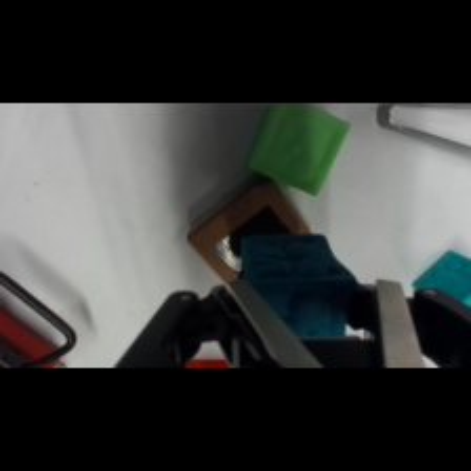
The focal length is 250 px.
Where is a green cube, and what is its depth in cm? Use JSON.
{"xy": [297, 144], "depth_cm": 18.6}
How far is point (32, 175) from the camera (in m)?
0.23
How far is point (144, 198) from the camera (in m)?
0.24
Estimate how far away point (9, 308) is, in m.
0.26
